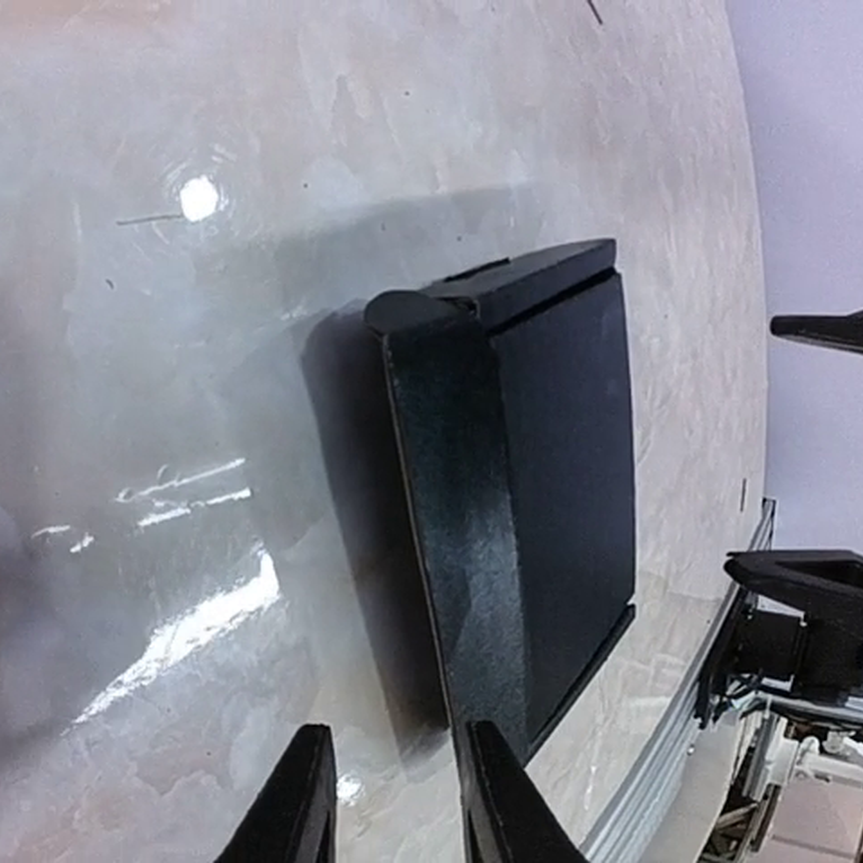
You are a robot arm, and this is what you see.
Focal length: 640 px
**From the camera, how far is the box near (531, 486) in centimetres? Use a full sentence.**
From the viewpoint of this photo, the box near (531, 486) is 14.4 centimetres away.

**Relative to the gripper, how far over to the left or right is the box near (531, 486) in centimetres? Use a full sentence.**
Taken left-right from the claw, the box near (531, 486) is located 3.2 centimetres right.

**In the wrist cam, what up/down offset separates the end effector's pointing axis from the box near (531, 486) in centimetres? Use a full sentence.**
On the wrist cam picture, the box near (531, 486) is away from where the fingers aim, vertically, by 1.3 centimetres up.

